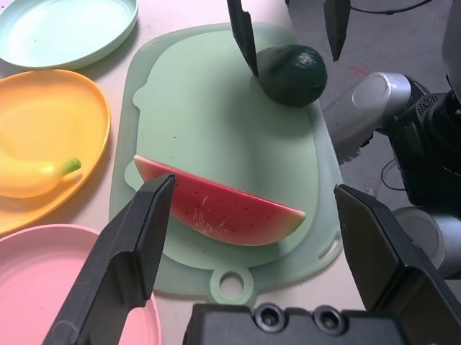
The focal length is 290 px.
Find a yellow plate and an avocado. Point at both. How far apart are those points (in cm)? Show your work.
Yellow plate: at (55, 114), depth ≈ 30.3 cm
Avocado: at (292, 71), depth ≈ 25.6 cm
Offset across the image ≈ 24.5 cm
Depth offset = 30.3 - 25.6 = 4.7 cm
Total distance = sqrt(offset across the image^2 + depth offset^2) = sqrt(24.5^2 + 4.7^2) = 24.9 cm
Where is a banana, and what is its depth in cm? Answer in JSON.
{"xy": [24, 179], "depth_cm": 23.4}
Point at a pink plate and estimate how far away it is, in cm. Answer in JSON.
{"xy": [42, 258], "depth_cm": 21.5}
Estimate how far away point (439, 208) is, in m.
0.377
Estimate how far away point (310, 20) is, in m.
1.447
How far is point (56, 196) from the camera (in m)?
0.244
